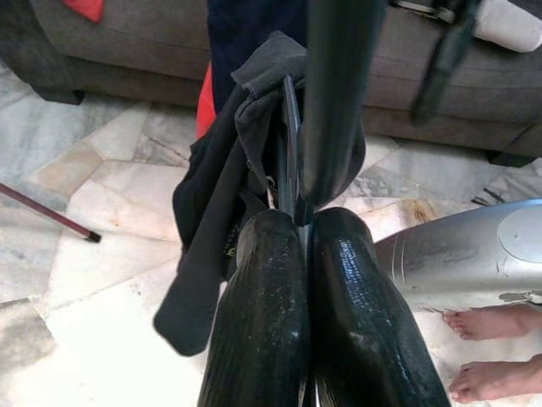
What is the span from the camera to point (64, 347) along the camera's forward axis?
0.732 m

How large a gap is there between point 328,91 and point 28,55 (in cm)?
117.1

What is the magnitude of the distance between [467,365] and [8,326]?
1005 millimetres

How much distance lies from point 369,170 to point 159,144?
0.661 m

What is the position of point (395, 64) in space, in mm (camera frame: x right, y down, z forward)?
(294, -342, 833)

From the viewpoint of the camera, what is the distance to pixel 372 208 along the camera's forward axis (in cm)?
100.8

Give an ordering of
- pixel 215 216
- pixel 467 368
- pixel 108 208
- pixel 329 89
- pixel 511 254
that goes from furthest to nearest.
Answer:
pixel 108 208
pixel 467 368
pixel 511 254
pixel 215 216
pixel 329 89

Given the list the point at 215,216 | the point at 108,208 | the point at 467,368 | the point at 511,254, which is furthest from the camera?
the point at 108,208

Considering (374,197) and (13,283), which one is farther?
(374,197)

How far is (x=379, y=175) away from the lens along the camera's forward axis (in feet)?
3.526

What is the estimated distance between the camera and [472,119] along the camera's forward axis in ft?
3.162

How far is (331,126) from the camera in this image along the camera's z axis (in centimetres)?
6.9

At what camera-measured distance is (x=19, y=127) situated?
1.004 meters

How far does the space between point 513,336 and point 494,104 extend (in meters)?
0.591

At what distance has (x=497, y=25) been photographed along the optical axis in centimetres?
75.8

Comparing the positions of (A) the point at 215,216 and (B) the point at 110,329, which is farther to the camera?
(B) the point at 110,329

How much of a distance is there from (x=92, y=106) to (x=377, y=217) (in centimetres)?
95.9

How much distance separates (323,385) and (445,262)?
306mm

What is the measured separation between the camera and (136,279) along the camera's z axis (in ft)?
2.721

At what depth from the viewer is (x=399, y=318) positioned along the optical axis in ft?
0.193

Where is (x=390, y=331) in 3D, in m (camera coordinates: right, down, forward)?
(0.019, 0.021, 0.057)

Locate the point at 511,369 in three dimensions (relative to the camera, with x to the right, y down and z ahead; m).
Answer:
(0.478, 0.332, 0.688)

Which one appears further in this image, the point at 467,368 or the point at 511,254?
the point at 467,368
